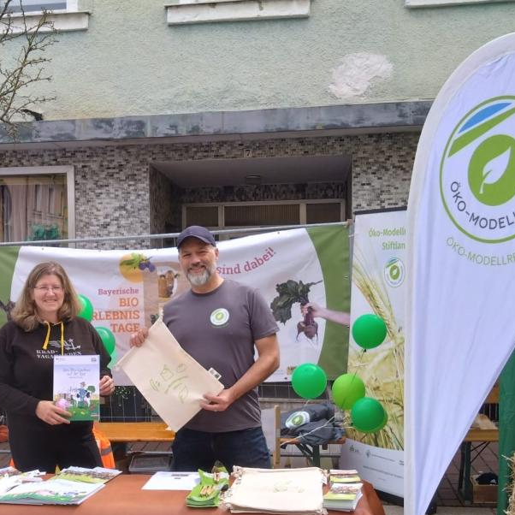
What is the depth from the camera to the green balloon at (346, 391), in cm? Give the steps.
Opposite edges: (348, 373), (348, 410)
Actual span parallel to the image plane ~ 22.5 cm
Span in the image = 410 - 373 = 37 px
Focal length ~ 830 px
Depth = focal length * actual span / span in the image = 830 * 22.5 / 37 = 504.7 cm
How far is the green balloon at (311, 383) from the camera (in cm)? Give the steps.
Opposite edges: (290, 380), (327, 380)
Actual span parallel to the image plane ~ 22.7 cm
Span in the image = 327 - 290 = 37 px
Depth = focal length * actual span / span in the image = 830 * 22.7 / 37 = 509.2 cm
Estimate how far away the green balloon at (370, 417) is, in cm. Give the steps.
Opposite edges: (349, 414), (387, 414)
Actual span parallel to the image plane ~ 21.5 cm
Span in the image = 387 - 349 = 38 px
Depth = focal length * actual span / span in the image = 830 * 21.5 / 38 = 469.6 cm
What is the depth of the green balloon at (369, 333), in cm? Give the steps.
Opposite edges: (368, 313), (368, 349)
Actual span parallel to the image plane ~ 22.6 cm
Span in the image = 349 - 313 = 36 px
Depth = focal length * actual span / span in the image = 830 * 22.6 / 36 = 521.1 cm
